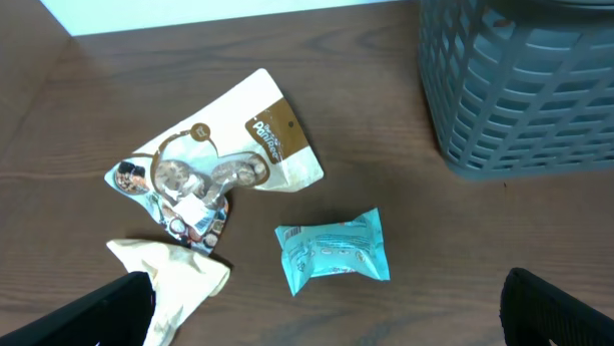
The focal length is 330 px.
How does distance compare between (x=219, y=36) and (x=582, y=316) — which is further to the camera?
(x=219, y=36)

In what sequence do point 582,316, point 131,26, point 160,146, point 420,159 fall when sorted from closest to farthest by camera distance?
point 582,316, point 160,146, point 420,159, point 131,26

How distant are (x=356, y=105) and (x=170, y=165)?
0.892 feet

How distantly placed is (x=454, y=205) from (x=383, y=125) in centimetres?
14.5

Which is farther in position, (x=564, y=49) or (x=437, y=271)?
(x=437, y=271)

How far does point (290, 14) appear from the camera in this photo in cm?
61.6

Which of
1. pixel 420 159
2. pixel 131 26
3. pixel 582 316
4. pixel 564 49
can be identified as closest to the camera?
pixel 582 316

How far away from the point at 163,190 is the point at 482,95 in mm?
347

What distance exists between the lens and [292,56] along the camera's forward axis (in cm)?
55.8

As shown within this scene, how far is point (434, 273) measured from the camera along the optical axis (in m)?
0.357

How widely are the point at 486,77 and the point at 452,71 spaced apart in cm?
5.2

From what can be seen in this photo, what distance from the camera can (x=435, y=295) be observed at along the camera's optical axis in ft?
1.137

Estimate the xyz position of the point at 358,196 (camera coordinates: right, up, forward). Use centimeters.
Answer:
(6.5, -2.9, 41.5)

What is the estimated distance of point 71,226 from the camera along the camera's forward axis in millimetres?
458

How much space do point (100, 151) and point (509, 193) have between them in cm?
59.2

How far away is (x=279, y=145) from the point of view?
1.382 ft

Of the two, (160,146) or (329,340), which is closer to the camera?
(329,340)

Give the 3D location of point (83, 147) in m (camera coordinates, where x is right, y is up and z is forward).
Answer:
(-0.366, 0.041, 0.529)

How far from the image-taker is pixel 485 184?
39.8 cm

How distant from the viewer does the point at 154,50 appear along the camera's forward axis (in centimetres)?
62.5

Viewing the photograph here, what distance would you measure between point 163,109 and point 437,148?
434mm

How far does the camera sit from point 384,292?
1.167 feet

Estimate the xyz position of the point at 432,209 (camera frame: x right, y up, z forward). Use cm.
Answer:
(15.2, -4.4, 39.3)
